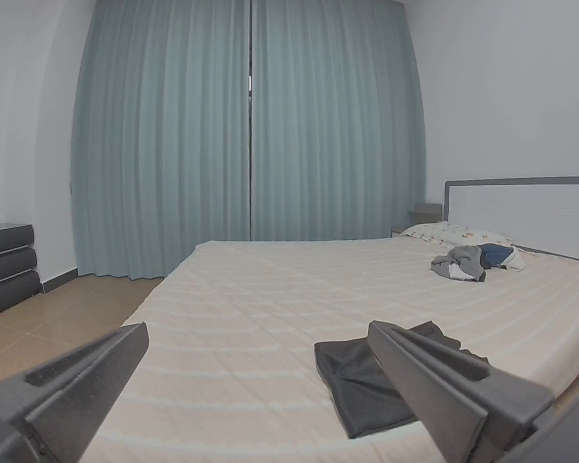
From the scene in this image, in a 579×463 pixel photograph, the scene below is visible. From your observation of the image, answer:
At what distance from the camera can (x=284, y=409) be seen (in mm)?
318

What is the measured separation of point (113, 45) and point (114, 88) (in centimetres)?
47.6

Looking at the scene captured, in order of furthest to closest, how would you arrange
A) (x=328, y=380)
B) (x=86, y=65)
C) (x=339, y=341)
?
(x=86, y=65) > (x=339, y=341) > (x=328, y=380)

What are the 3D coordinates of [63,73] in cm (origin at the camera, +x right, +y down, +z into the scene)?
(-187.3, -132.6, 117.0)

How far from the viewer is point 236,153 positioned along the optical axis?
1.79 metres

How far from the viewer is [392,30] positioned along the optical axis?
1870 millimetres

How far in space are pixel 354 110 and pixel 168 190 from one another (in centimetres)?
173.4

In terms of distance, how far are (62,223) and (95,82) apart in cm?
131.8

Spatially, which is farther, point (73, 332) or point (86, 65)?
point (86, 65)

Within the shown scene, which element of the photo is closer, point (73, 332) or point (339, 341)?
point (339, 341)

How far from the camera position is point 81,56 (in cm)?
132.8

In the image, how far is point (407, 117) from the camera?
203.2 cm

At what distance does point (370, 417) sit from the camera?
29.8cm

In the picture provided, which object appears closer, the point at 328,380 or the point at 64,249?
the point at 328,380

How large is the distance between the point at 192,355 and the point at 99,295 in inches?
61.16

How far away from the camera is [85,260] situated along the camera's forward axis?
1658mm

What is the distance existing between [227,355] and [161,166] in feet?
5.62

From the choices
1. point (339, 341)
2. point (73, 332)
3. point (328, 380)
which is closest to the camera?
point (328, 380)

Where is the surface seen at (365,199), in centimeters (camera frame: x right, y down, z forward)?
(67.1, -27.7, 206.6)

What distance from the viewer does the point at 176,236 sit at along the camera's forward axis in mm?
1798

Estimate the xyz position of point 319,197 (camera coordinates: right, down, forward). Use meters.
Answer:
(0.256, -0.282, 1.980)

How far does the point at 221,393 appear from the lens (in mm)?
337

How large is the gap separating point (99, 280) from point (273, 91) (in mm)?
2231
